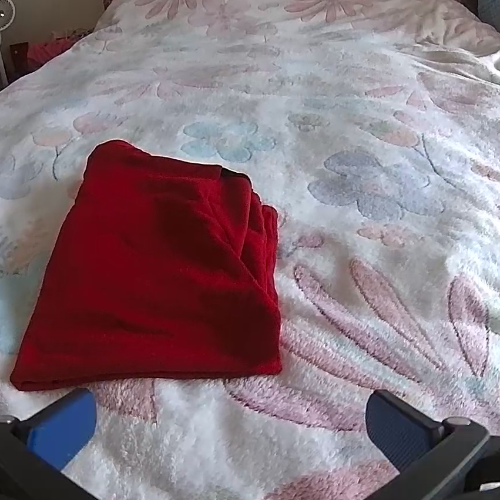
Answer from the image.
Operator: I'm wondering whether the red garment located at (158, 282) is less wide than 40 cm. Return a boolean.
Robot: true
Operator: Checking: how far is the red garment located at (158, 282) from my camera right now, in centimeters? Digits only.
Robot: 37.0
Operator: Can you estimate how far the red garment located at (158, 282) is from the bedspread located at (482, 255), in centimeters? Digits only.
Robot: 32.9
